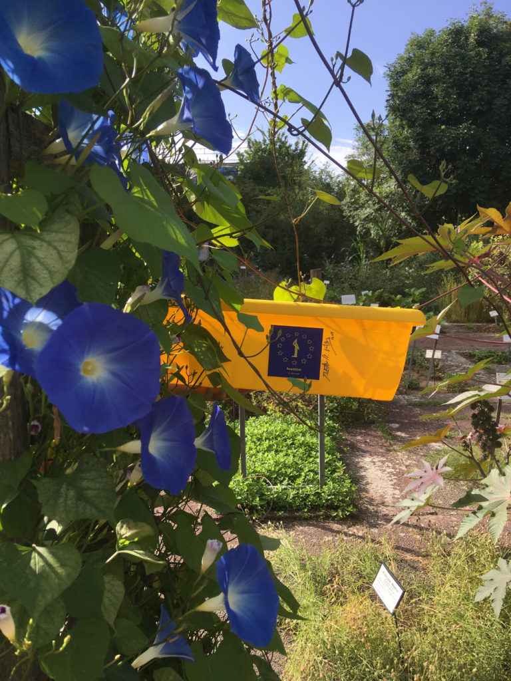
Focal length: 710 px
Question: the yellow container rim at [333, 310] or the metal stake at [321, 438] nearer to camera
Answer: The yellow container rim is closer.

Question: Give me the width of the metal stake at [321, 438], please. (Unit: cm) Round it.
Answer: It's about 3 cm across.

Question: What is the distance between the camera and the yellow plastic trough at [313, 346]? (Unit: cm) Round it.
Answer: It's roughly 246 cm from the lens.

